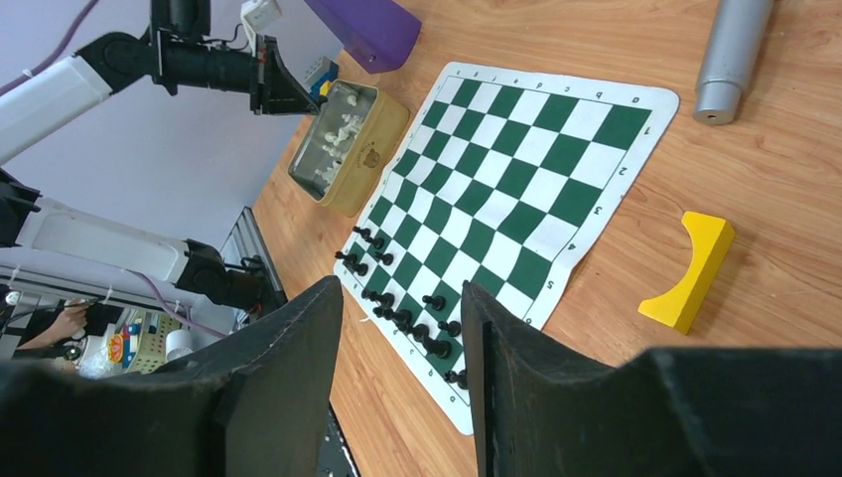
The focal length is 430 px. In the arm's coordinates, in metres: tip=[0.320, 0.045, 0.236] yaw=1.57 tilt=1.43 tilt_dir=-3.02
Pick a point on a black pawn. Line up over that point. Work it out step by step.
Black pawn: at (451, 327)
Spot straight below the gripper: (627, 376)
Gap right in the image ≈ -0.152 m
Gap up in the image ≈ 0.068 m
Image right, in the arm's axes = (cos(yaw), sin(yaw)) = (cos(1.57), sin(1.57)) = (0.001, 1.000)
Image up, in the arm's axes = (-sin(yaw), cos(yaw)) = (-1.000, 0.001)
Move = gap right * image right + gap up * image up = -0.152 * (0.001, 1.000) + 0.068 * (-1.000, 0.001) = (-0.068, -0.152) m
Goal = tip + move = (0.320, 0.045) + (-0.068, -0.152) = (0.252, -0.107) m
Length of the move = sqrt((-0.068)^2 + (-0.152)^2) = 0.167 m
Lined up before the move (within 0.02 m)? 0.167 >= 0.02, so no
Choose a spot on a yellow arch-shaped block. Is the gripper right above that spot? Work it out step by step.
Yellow arch-shaped block: at (670, 308)
Spot straight below the gripper: (627, 376)
Gap right in the image ≈ 0.044 m
Gap up in the image ≈ 0.033 m
Image right, in the arm's axes = (cos(yaw), sin(yaw)) = (cos(1.57), sin(1.57)) = (0.001, 1.000)
Image up, in the arm's axes = (-sin(yaw), cos(yaw)) = (-1.000, 0.001)
Move = gap right * image right + gap up * image up = 0.044 * (0.001, 1.000) + 0.033 * (-1.000, 0.001) = (-0.033, 0.044) m
Goal = tip + move = (0.320, 0.045) + (-0.033, 0.044) = (0.287, 0.089) m
Length of the move = sqrt((-0.033)^2 + 0.044^2) = 0.055 m
Lined up (within 0.02 m)? 0.055 >= 0.02, so no
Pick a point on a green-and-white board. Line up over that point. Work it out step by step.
Green-and-white board: at (527, 146)
Spot straight below the gripper: (627, 376)
Gap right in the image ≈ -0.043 m
Gap up in the image ≈ 0.231 m
Image right, in the arm's axes = (cos(yaw), sin(yaw)) = (cos(1.57), sin(1.57)) = (0.001, 1.000)
Image up, in the arm's axes = (-sin(yaw), cos(yaw)) = (-1.000, 0.001)
Move = gap right * image right + gap up * image up = -0.043 * (0.001, 1.000) + 0.231 * (-1.000, 0.001) = (-0.231, -0.043) m
Goal = tip + move = (0.320, 0.045) + (-0.231, -0.043) = (0.089, 0.002) m
Length of the move = sqrt((-0.231)^2 + (-0.043)^2) = 0.235 m
Lined up before the move (within 0.02 m)? 0.235 >= 0.02, so no
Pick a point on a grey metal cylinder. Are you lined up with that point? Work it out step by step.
Grey metal cylinder: at (738, 30)
Spot straight below the gripper: (627, 376)
Gap right in the image ≈ 0.137 m
Gap up in the image ≈ 0.209 m
Image right, in the arm's axes = (cos(yaw), sin(yaw)) = (cos(1.57), sin(1.57)) = (0.001, 1.000)
Image up, in the arm's axes = (-sin(yaw), cos(yaw)) = (-1.000, 0.001)
Move = gap right * image right + gap up * image up = 0.137 * (0.001, 1.000) + 0.209 * (-1.000, 0.001) = (-0.209, 0.137) m
Goal = tip + move = (0.320, 0.045) + (-0.209, 0.137) = (0.111, 0.182) m
Length of the move = sqrt((-0.209)^2 + 0.137^2) = 0.250 m
Lined up (within 0.02 m)? 0.250 >= 0.02, so no
